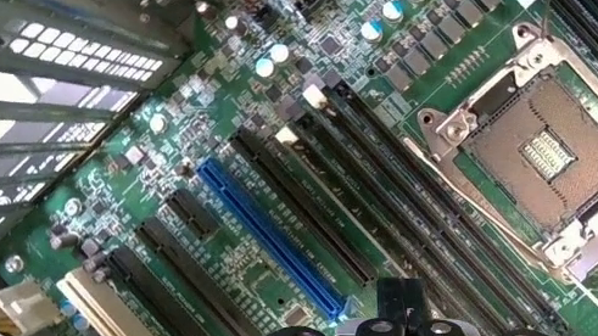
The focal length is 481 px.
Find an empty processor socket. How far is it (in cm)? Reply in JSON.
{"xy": [540, 152], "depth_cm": 21.2}
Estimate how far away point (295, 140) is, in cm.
19.9
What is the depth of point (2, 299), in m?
0.208
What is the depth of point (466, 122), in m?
0.211
